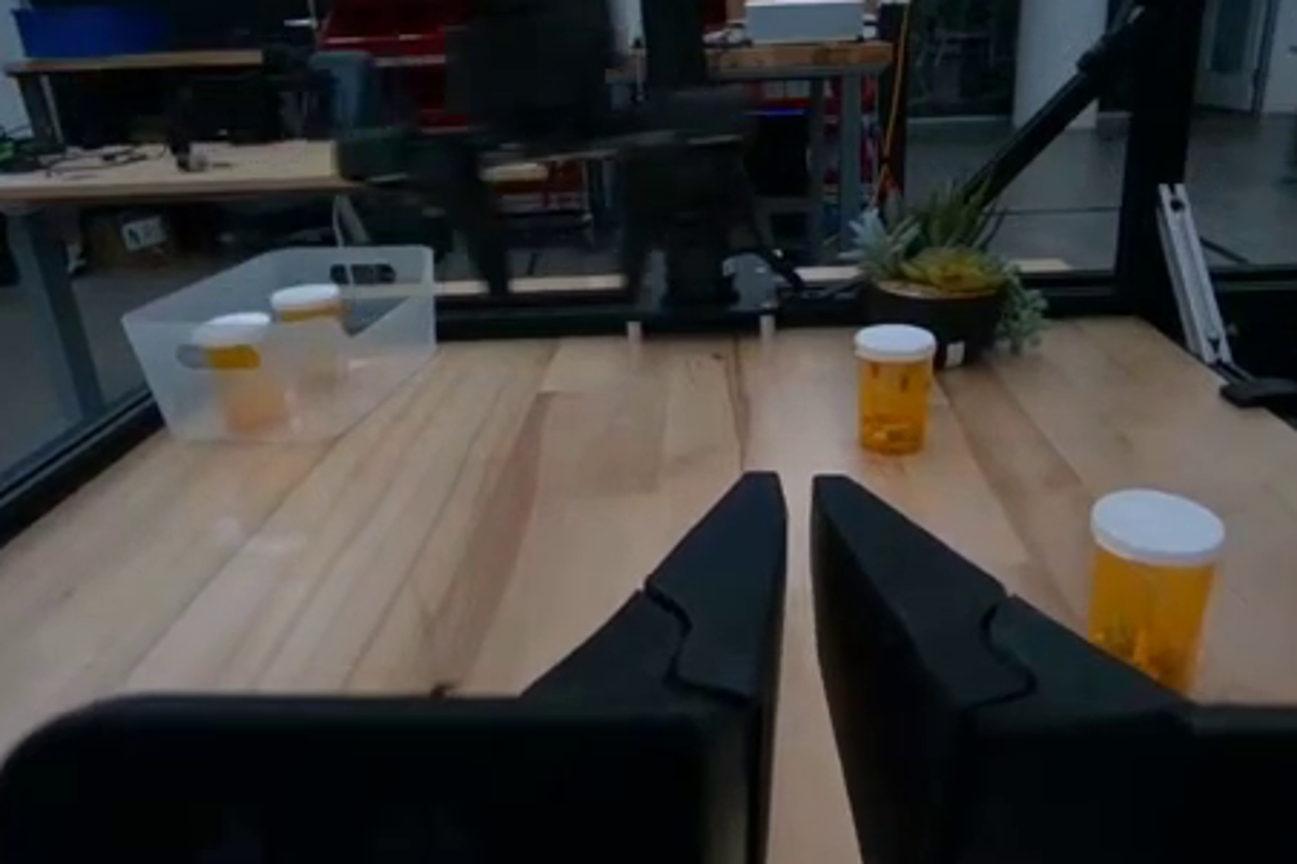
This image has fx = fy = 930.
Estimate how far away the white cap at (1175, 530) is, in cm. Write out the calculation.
True span ≈ 4.6 cm
Endpoints: (1090, 521), (1224, 536)
Span in the image = sqrt((1224 - 1090)^2 + (536 - 521)^2) = 135 px
Depth = focal length * true span / span in the image = 930 * 4.6 / 135 = 31.7 cm
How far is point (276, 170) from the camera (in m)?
2.066
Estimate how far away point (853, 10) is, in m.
2.281
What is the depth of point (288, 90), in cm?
271.2
